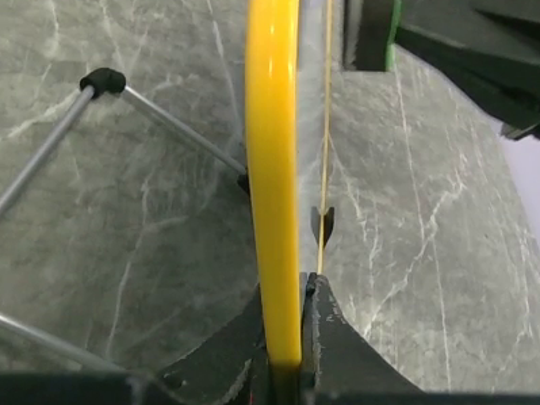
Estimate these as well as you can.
[request] Compute the norm of the vector from the spot at 14,324 to the spot at 410,49.
A. 18.8 cm B. 31.1 cm C. 51.7 cm
[reply] A. 18.8 cm
[request] Determine whether the spot at 410,49 is located at a distance greater than 10 cm from the camera.
A. No B. Yes
[reply] B. Yes
[request] For this image, is the camera closer to the spot at 203,164 or not, when compared with the spot at 31,81?
A. Yes B. No
[reply] B. No
[request] What depth does the camera see the spot at 137,262 at?
A. 53.2 cm B. 25.7 cm
[reply] B. 25.7 cm
[request] what is distance of the spot at 14,324 to the camera
A. 11.0 cm B. 5.9 cm C. 20.5 cm D. 38.3 cm
[reply] C. 20.5 cm
[request] I'm wondering how far the spot at 45,358 is from the spot at 203,164.
A. 21.3 cm B. 10.0 cm C. 14.6 cm
[reply] C. 14.6 cm
[request] Give me the direct distance from the spot at 31,81 to the spot at 433,187.
A. 430.6 cm B. 92.7 cm C. 43.0 cm D. 199.8 cm
[reply] C. 43.0 cm
[request] Pick the nearer of the spot at 433,187 and the spot at 45,358.
A. the spot at 433,187 B. the spot at 45,358
[reply] B. the spot at 45,358
